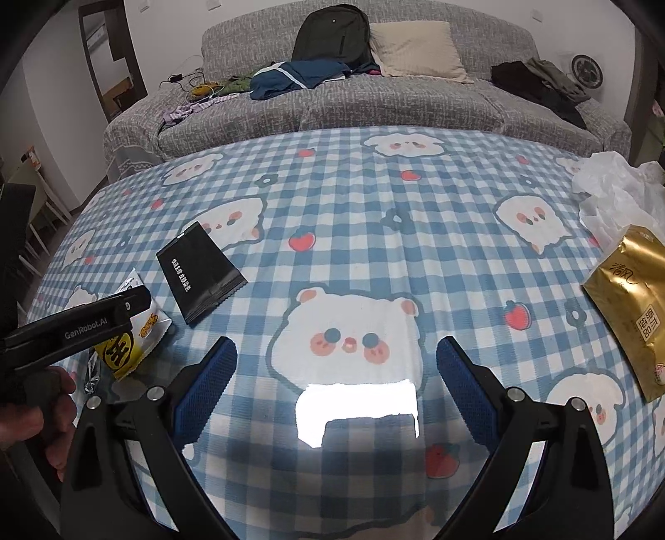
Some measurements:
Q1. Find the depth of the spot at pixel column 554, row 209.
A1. 0.221 meters

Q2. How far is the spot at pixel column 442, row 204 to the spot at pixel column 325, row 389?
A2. 0.197 meters

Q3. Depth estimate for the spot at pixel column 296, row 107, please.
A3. 0.686 meters

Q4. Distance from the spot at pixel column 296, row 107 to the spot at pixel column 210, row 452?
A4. 0.851 meters

